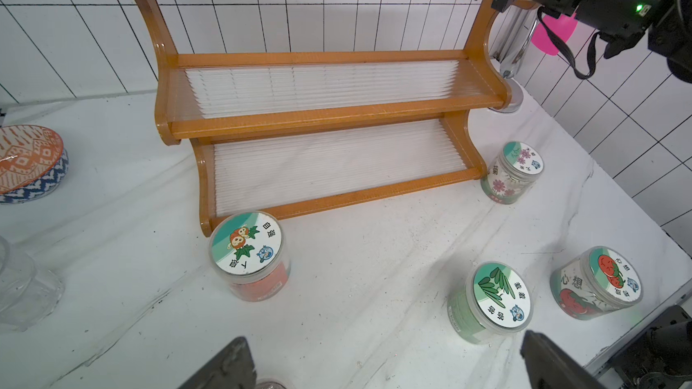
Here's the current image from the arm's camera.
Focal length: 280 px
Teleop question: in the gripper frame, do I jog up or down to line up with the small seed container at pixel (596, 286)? down
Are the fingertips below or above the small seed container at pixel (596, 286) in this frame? below
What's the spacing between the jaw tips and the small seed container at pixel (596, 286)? 0.419 metres
